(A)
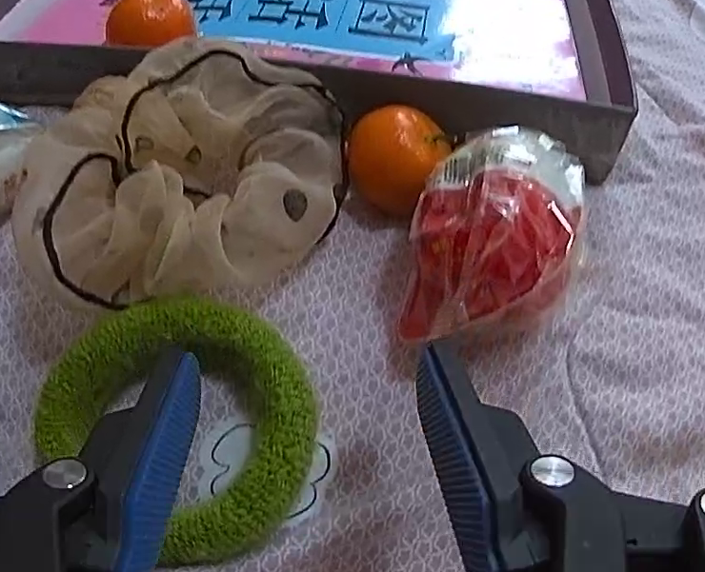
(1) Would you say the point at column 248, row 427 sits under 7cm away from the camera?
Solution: nope
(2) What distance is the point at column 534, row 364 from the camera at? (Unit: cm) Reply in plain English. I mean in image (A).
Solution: That's 17.2cm.
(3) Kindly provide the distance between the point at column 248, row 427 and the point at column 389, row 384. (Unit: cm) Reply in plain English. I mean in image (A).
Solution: Just about 4.2cm.
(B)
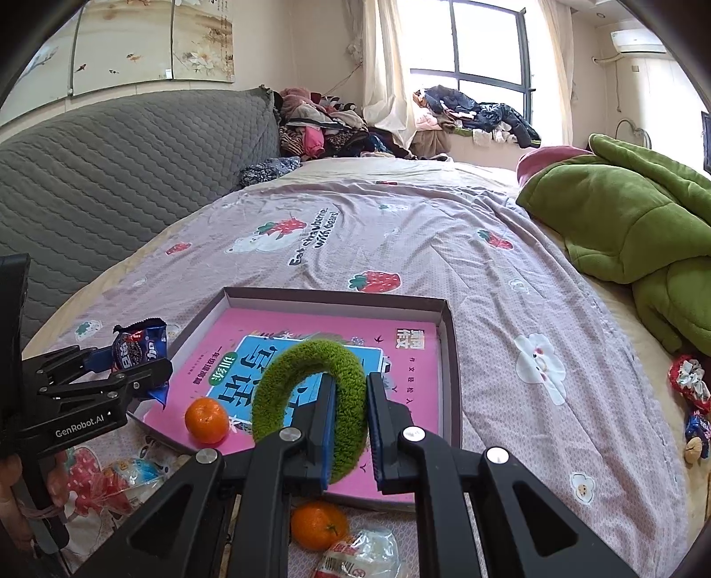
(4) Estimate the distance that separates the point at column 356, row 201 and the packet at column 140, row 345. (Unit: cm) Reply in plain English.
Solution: Best guess: 62.6cm.
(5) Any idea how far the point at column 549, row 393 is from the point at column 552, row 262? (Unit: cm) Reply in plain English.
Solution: I'd say 27.8cm.
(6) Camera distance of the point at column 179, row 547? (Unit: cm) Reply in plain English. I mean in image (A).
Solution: Approximately 13.2cm.
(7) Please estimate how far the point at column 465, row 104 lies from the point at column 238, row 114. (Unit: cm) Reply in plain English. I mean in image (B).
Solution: approx 234.5cm
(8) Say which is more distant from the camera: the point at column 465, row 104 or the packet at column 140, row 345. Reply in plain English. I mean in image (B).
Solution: That would be the point at column 465, row 104.
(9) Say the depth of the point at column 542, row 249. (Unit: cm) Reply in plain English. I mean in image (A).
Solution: Estimated at 14.4cm.
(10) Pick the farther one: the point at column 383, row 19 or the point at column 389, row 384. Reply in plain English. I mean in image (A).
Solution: the point at column 383, row 19
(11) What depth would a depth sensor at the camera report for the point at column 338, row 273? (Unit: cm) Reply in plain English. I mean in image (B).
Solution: The depth is 42.4cm.
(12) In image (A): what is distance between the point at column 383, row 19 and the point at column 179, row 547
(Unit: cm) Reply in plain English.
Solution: Straight line: 24.7cm.
